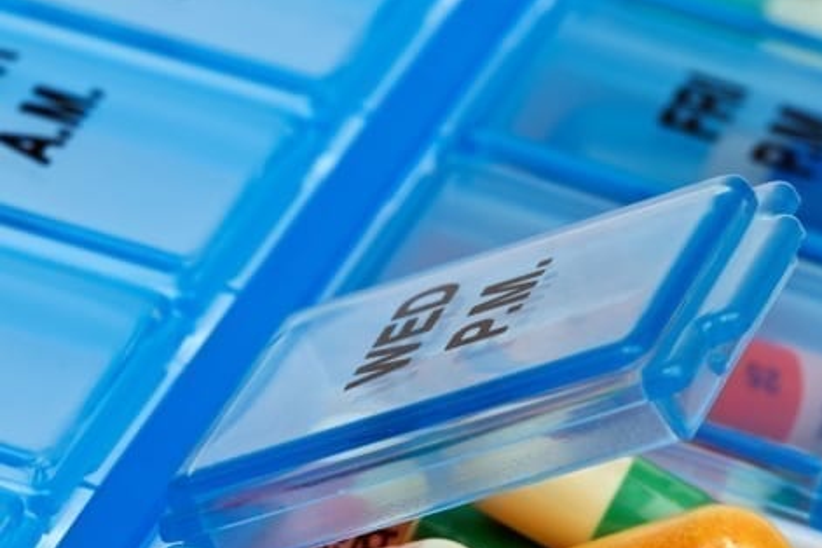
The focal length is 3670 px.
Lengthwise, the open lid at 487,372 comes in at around thirty-seven millimetres.
